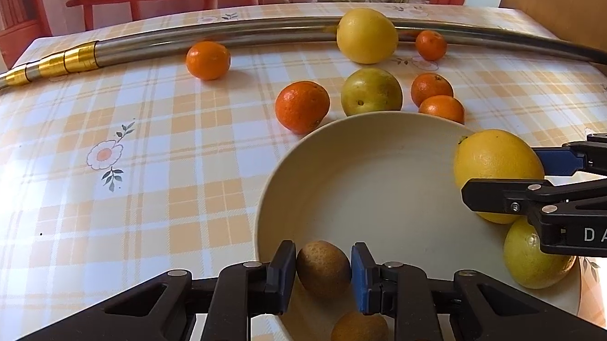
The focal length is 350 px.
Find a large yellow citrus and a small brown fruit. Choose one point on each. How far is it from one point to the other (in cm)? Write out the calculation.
Large yellow citrus: pixel (491, 153), depth ≈ 18.7 cm
Small brown fruit: pixel (323, 266), depth ≈ 14.1 cm
Offset across the image ≈ 11.2 cm
Depth offset = 18.7 - 14.1 = 4.6 cm
Total distance = √(offset across the image² + depth offset²) = √(11.2² + 4.6²) = 12.1 cm
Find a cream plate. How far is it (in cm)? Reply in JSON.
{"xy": [372, 177], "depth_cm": 22.2}
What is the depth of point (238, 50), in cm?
33.1
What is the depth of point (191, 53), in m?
0.273
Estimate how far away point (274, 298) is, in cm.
10.0
